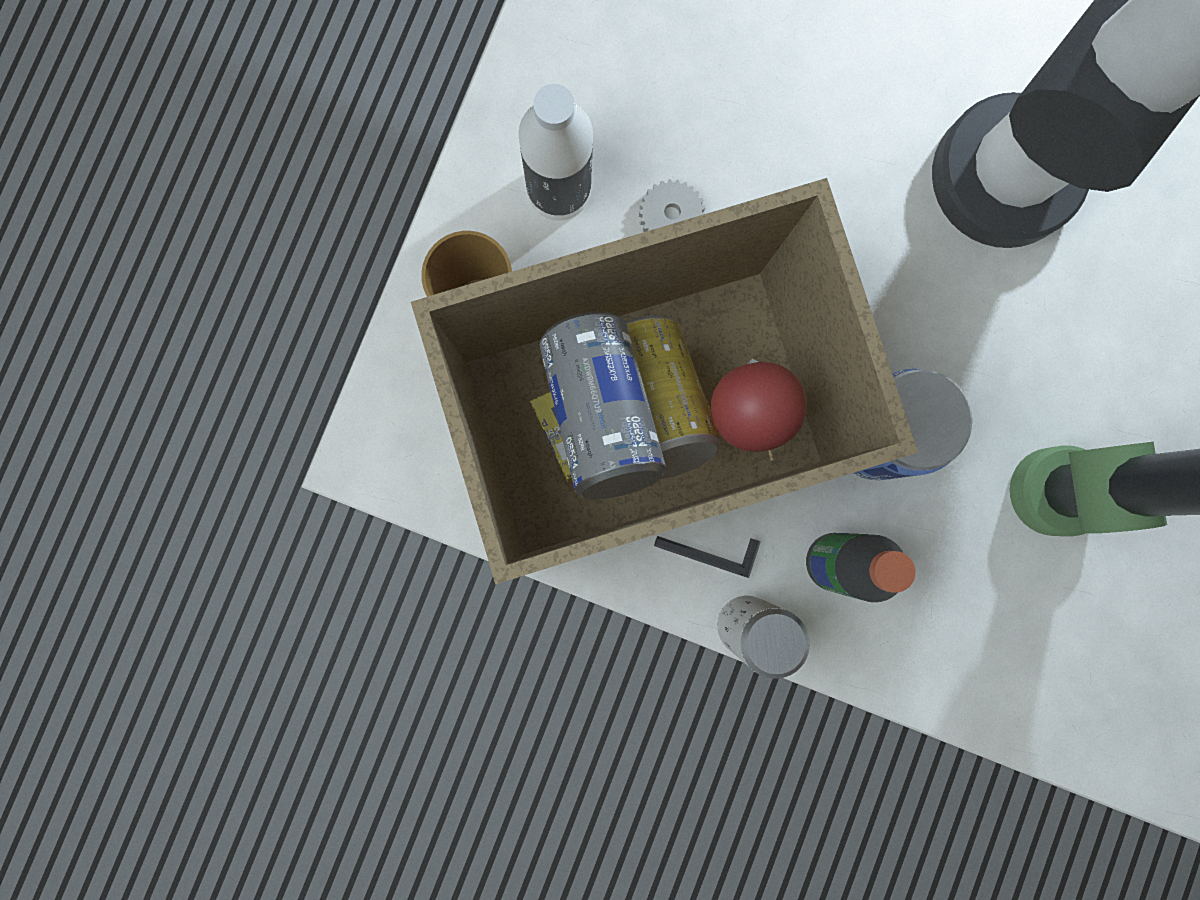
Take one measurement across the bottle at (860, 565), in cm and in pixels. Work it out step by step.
Actual size ≈ 5.0 cm
Endpoints: (852, 597), (868, 534)
Size in the image = √((868 − 852)² + (597 − 534)²) = 65 px
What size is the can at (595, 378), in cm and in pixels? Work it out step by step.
Actual size ≈ 13.1 cm
Endpoints: (579, 314), (624, 494)
Size in the image = √((624 − 579)² + (494 − 314)²) = 186 px
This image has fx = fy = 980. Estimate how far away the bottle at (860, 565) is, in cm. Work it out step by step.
Distance from the camera = focal length × actual size / size in the image = 980 × 5.0 / 65 = 75.4 cm
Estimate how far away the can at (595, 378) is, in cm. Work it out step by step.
Distance from the camera = focal length × actual size / size in the image = 980 × 13.1 / 186 = 69.0 cm
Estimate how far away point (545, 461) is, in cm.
87.7
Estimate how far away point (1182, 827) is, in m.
0.870
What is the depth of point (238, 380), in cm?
155.8
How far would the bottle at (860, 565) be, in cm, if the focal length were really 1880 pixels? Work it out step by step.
Distance from the camera = focal length × actual size / size in the image = 1880 × 5.0 / 65 = 144.6 cm
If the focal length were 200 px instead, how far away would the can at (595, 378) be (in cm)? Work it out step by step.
Distance from the camera = focal length × actual size / size in the image = 200 × 13.1 / 186 = 14.1 cm
